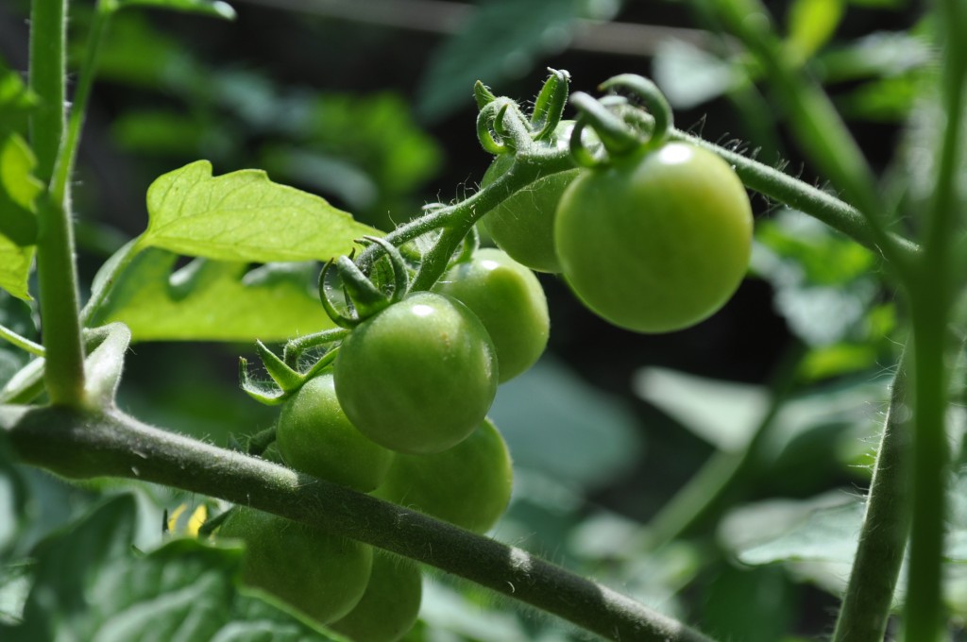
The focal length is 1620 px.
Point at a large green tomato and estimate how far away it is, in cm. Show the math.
Location: (655, 238)
Endpoints: (563, 271), (749, 203)
Span in pixels = √((749 − 563)² + (271 − 203)²) = 198 px
Physical span ≈ 2.4 cm
Depth = focal length × physical span ÷ span in pixels = 1620 × 2.4 ÷ 198 = 19.6 cm
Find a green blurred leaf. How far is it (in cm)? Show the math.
Location: (212, 301)
Endpoints: (96, 283), (321, 307)
Span in pixels = √((321 − 96)² + (307 − 283)²) = 226 px
Physical span ≈ 3.9 cm
Depth = focal length × physical span ÷ span in pixels = 1620 × 3.9 ÷ 226 = 28.0 cm
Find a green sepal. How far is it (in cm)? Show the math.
Location: (551, 104)
Endpoints: (538, 139), (562, 70)
Span in pixels = √((562 − 538)² + (139 − 70)²) = 73 px
Physical span ≈ 1.0 cm
Depth = focal length × physical span ÷ span in pixels = 1620 × 1.0 ÷ 73 = 22.2 cm
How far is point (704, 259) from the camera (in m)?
0.197
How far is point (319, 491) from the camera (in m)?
0.216
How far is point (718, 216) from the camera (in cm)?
19.7
